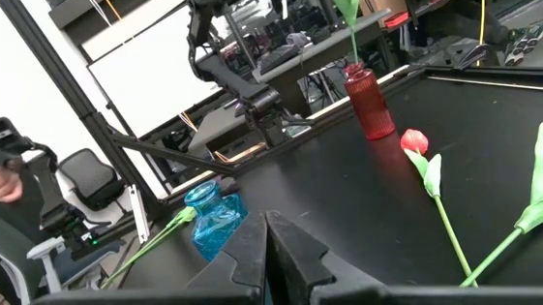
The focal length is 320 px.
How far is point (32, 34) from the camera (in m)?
0.626
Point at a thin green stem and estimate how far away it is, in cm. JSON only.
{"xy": [518, 231], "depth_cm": 25.7}
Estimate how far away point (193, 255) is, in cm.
53.2
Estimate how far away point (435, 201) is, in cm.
35.0
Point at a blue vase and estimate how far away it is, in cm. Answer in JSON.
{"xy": [221, 211], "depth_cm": 38.2}
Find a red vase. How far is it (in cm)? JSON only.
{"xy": [365, 96], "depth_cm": 53.8}
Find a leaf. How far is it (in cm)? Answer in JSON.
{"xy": [434, 168], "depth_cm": 38.5}
